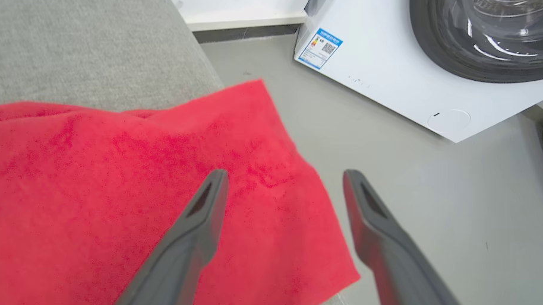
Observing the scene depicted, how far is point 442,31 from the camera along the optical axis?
1.869 feet

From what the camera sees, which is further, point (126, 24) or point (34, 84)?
point (126, 24)

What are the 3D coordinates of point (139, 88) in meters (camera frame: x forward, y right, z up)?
(0.196, -0.087, 0.042)

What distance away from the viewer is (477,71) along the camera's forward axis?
606mm

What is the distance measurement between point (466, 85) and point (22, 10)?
2.550 ft

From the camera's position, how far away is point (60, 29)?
0.624ft

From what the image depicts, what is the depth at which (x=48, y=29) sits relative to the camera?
0.186 m

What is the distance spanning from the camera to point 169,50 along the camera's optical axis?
22.8 cm

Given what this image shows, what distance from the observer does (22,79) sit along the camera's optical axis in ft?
0.534

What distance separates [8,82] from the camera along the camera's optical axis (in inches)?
6.23

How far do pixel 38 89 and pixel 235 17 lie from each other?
21.24 inches

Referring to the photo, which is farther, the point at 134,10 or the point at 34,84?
the point at 134,10

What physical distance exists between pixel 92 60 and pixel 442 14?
609mm

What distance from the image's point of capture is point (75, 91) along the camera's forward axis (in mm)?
173

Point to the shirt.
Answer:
[50,199]

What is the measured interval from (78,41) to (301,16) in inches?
25.30

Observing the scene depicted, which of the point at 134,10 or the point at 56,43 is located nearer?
the point at 56,43

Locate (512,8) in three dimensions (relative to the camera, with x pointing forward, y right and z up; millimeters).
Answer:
(517, 449, 270)
